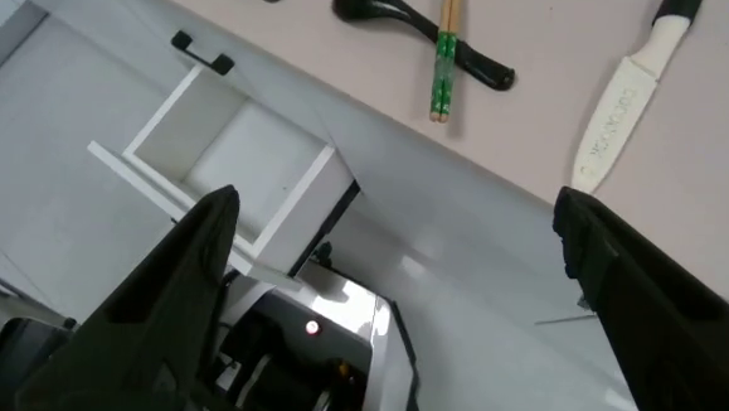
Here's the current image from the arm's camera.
Q: the depth at the point at <511, 315>, in centimetres? Leave out the unit.
A: 93.9
Q: If you stretched a string from the point at <656, 180> straight to the point at <291, 381>, how long would it be, in centimetres? Leave out the unit.
A: 76.3
Q: depth from camera for the point at <656, 180>
(in centimetres) Leave out the unit.
A: 26.0
Q: What is the distance between the camera and the point at <356, 238>, in centimetres? Leave out the unit.
A: 106.6
Q: Are the camera and the point at <42, 35> separated by more than 370 cm? (Y/N)
A: N
